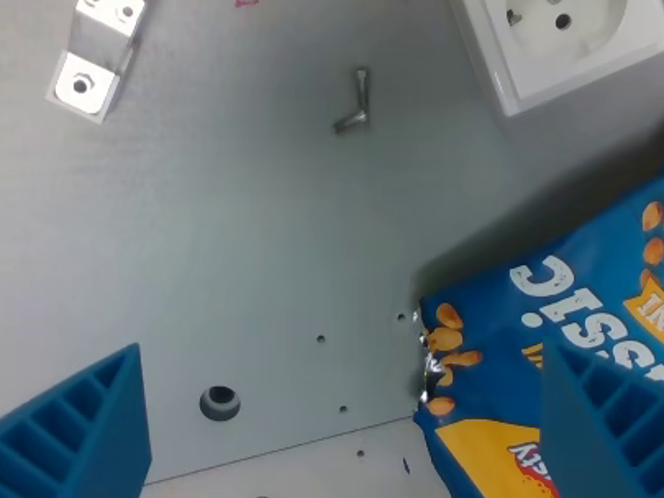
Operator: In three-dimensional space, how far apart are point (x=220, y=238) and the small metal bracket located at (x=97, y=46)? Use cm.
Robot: 9.5 cm
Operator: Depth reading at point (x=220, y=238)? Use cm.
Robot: 41.9 cm
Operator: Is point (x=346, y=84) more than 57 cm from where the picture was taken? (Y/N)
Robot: N
